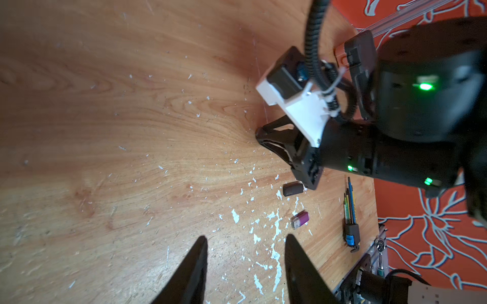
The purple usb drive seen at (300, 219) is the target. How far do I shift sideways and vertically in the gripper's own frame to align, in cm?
The alignment correction needed for the purple usb drive seen at (300, 219) in the gripper frame is 10.5cm to the right and 17.6cm down.
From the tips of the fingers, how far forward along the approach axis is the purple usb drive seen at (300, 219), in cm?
The remaining forward travel before the fingers are even with the purple usb drive seen at (300, 219) is 17.1cm.
